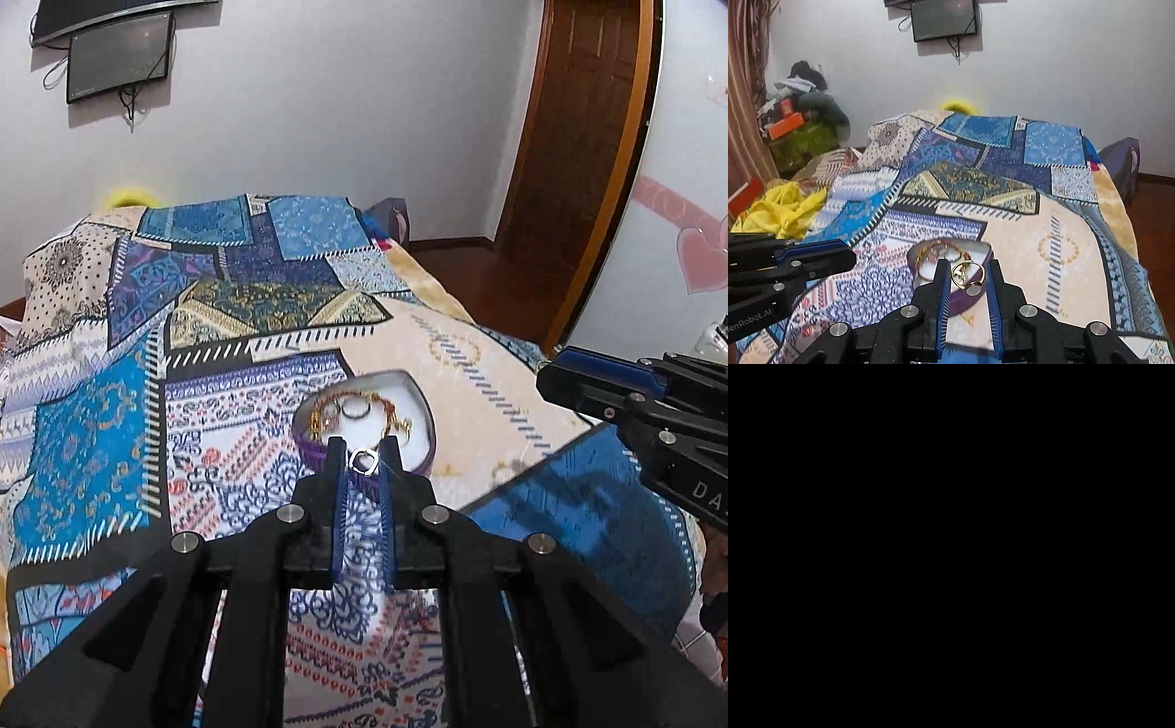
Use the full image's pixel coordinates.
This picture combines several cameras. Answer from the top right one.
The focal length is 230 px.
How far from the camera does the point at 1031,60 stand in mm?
1199

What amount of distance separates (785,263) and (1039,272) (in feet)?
0.797

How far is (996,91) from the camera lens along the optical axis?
1362 millimetres

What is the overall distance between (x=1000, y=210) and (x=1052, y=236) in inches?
3.82

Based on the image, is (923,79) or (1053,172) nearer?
(1053,172)

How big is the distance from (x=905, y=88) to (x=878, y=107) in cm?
26.4

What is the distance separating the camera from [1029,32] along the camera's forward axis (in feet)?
3.626

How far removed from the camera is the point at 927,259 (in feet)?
0.847

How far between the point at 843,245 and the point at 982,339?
0.144m

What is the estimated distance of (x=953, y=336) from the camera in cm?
18.0

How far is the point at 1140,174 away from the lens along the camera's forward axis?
133.3cm

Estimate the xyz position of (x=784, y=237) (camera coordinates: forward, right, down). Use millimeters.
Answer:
(532, -491, 143)

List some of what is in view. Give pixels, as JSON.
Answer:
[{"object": "gold ring", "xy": [966, 277]}]

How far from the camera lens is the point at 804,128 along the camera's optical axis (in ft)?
4.560

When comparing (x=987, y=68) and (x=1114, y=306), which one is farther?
(x=987, y=68)

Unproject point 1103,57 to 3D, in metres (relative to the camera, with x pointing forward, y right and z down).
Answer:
(1.039, 0.898, -0.800)

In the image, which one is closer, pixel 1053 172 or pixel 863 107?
pixel 1053 172

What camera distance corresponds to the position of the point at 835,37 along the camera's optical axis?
1.349 m
